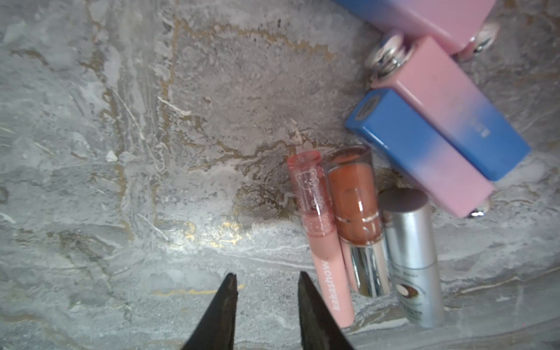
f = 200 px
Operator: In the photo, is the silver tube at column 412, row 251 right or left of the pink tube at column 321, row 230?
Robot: Right.
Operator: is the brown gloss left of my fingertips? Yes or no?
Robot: No.
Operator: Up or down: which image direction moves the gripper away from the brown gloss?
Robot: Down.
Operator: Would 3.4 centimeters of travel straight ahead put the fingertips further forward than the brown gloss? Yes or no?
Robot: Yes.
